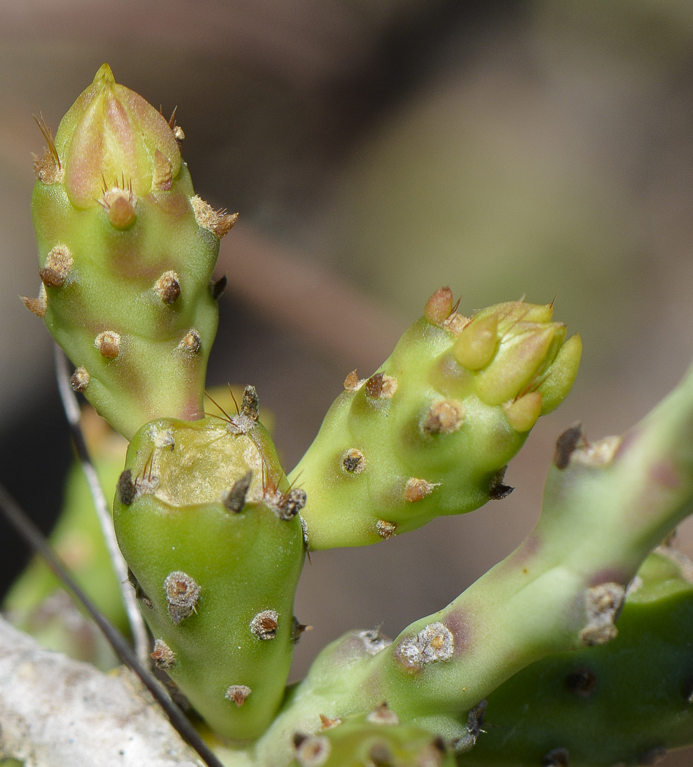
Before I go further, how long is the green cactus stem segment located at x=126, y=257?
About 4.0 centimetres.
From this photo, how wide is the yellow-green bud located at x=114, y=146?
Probably around 1.3 centimetres.
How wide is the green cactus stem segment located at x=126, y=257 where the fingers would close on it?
Just about 2.0 centimetres.
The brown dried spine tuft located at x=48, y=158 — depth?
It's about 12.7 centimetres away.
